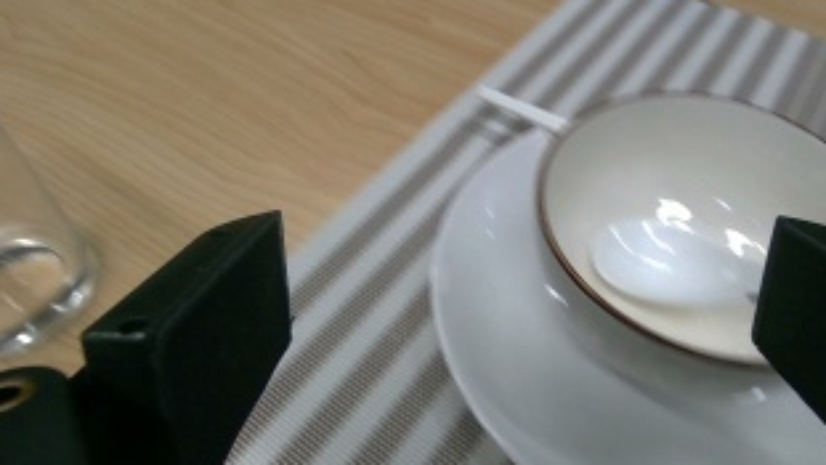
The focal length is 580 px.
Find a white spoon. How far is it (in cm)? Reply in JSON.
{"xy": [670, 267], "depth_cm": 24.3}
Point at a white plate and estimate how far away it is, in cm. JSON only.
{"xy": [681, 450], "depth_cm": 20.3}
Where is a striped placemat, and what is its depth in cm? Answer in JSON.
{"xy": [365, 458], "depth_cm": 20.6}
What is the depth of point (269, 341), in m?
0.086
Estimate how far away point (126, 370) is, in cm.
6.1
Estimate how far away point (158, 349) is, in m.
0.061
